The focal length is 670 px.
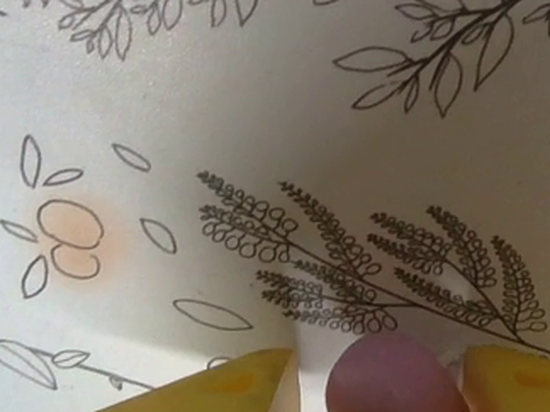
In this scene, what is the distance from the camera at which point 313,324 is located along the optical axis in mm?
97

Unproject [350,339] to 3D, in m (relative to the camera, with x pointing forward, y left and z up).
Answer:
(0.098, -0.011, -0.019)

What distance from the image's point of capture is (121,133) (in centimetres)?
8.4

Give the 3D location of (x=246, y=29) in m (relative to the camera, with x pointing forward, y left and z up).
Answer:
(0.073, 0.003, 0.020)

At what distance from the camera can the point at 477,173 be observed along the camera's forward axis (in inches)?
3.08

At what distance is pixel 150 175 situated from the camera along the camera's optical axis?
0.285 feet

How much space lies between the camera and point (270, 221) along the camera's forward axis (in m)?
0.09

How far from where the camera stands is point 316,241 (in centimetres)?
8.8

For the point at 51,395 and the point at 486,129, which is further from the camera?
the point at 51,395

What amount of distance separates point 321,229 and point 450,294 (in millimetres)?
20

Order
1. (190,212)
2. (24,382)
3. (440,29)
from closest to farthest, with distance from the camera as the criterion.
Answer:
1. (440,29)
2. (190,212)
3. (24,382)

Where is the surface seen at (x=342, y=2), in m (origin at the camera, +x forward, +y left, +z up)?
(0.069, -0.007, 0.022)

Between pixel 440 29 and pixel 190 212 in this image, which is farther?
pixel 190 212

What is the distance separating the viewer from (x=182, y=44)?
2.98 inches

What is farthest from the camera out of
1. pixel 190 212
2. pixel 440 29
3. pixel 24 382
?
pixel 24 382

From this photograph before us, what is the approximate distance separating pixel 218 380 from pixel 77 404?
0.132 feet

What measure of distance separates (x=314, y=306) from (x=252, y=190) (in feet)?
0.07

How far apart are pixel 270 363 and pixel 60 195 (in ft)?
0.12

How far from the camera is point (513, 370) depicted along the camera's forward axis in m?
0.08

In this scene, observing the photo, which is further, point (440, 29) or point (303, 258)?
point (303, 258)

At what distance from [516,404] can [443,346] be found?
0.02 m

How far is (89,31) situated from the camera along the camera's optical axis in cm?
7.7
